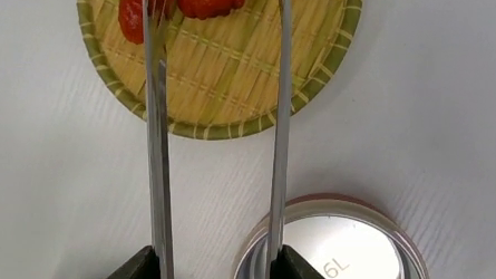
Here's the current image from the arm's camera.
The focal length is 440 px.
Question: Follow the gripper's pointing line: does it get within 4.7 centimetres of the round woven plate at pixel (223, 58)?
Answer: yes

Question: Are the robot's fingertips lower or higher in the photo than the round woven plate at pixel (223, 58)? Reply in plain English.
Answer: In the photo, the robot's fingertips appear lower than the round woven plate at pixel (223, 58).

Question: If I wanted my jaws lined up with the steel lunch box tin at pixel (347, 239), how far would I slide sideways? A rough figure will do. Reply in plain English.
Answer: Just about 8 centimetres right.

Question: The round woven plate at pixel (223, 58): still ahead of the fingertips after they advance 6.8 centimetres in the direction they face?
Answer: yes

